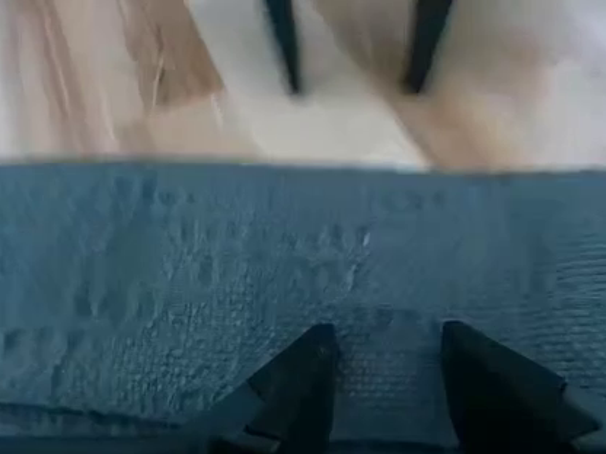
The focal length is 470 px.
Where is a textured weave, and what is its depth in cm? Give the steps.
Pixel: (99, 285)
Edge pixels: (345, 439), (348, 171)
Apparent span = √((348 - 345)² + (439 - 171)²) = 268 px
Physical span ≈ 6.9 cm
Depth = focal length · physical span / apparent span = 470 · 6.9 / 268 = 12.1 cm
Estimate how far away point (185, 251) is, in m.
0.120
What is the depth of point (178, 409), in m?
0.104
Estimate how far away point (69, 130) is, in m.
0.151
